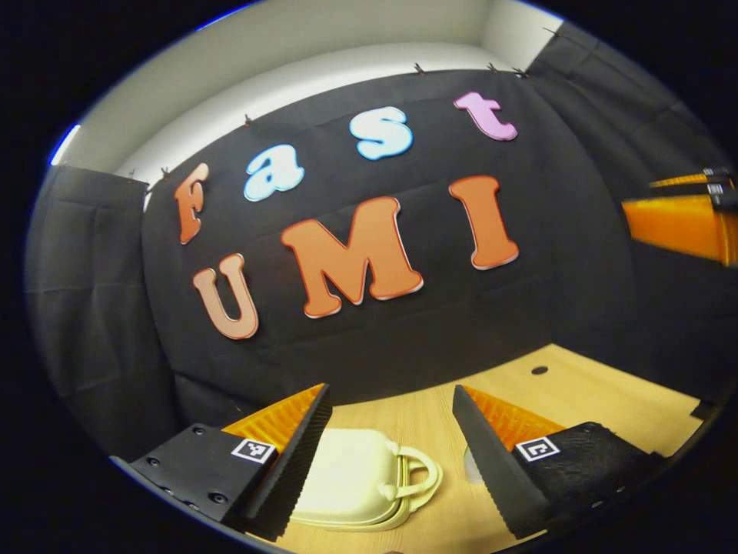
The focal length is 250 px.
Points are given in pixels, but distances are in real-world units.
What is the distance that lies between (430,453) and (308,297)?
62.5 centimetres

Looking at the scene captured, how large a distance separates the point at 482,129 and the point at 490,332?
838mm

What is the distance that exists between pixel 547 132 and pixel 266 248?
1176 millimetres

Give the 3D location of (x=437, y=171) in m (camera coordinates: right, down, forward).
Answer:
(0.217, -0.395, 0.714)

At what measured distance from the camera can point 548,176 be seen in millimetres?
645

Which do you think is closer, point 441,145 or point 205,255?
point 441,145

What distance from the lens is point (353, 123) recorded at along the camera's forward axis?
29.31 inches

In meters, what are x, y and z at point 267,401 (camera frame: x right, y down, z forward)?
(-0.438, 0.578, 0.843)

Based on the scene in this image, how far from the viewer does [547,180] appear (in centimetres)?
64.9

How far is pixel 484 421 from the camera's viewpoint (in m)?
0.085

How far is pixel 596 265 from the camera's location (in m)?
0.603

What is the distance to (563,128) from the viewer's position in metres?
0.546

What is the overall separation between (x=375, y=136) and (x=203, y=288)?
0.925m

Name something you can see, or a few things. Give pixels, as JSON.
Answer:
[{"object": "cream suitcase", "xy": [360, 477]}, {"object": "wooden table", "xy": [592, 400]}]

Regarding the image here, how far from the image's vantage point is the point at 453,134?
703 mm

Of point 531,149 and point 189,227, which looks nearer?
point 531,149

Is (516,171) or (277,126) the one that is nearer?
(516,171)

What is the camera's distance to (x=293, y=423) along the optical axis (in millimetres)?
94
